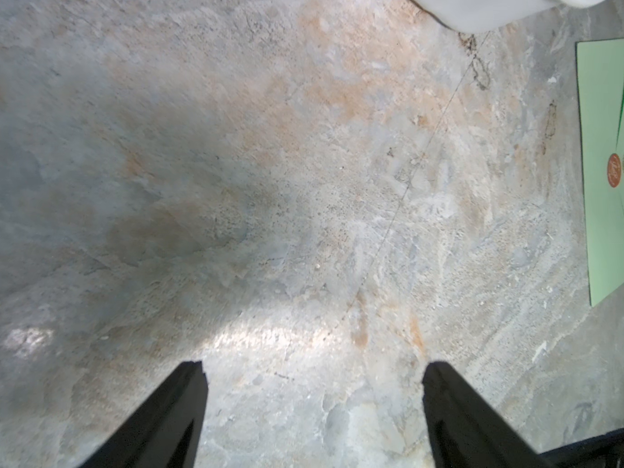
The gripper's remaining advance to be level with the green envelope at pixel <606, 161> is 7.8 inches.
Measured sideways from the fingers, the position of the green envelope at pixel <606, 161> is 10.5 inches right.
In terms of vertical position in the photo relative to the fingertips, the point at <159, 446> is further down.
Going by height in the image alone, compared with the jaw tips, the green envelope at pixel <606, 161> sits higher.
